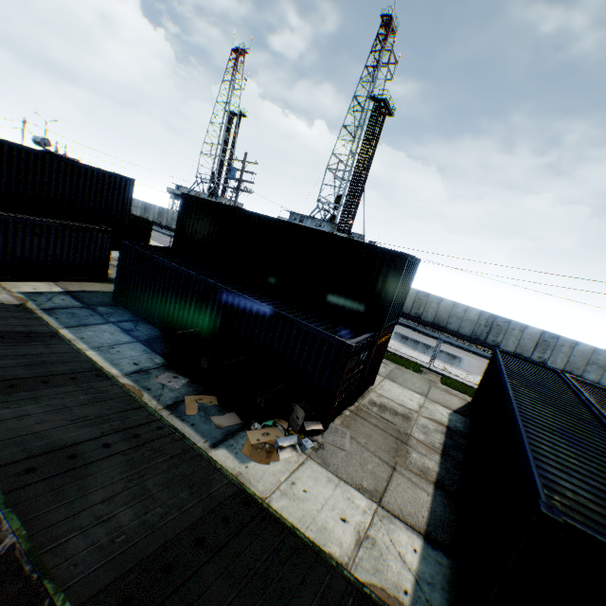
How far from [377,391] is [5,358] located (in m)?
12.6

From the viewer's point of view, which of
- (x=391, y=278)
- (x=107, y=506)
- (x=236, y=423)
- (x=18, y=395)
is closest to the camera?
(x=107, y=506)

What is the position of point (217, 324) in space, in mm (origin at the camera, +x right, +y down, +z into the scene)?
(-3285, 817, 11617)

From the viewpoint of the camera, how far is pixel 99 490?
2086 millimetres

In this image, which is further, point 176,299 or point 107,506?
point 176,299

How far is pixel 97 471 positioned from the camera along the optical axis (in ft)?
7.29

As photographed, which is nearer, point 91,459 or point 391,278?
point 91,459

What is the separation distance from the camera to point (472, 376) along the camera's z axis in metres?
19.5

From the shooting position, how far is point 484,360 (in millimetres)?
25500

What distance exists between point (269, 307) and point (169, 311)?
528 centimetres

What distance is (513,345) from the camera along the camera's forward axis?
1095 inches

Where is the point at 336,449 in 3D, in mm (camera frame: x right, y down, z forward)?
(989, 4304, 8914)

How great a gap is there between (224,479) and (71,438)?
127 cm

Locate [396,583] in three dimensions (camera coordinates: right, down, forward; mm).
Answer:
(1749, 5266, 5684)

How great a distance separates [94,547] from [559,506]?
597 centimetres

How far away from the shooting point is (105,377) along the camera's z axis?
3463 mm

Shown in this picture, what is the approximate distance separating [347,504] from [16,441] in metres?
6.90

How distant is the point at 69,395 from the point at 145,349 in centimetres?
920

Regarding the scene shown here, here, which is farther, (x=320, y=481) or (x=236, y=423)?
(x=236, y=423)

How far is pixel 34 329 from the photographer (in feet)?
13.0

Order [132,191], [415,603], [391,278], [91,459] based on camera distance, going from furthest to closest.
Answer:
[132,191] > [391,278] > [415,603] > [91,459]

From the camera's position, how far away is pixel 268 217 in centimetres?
1340

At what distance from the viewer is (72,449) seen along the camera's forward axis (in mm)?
2334
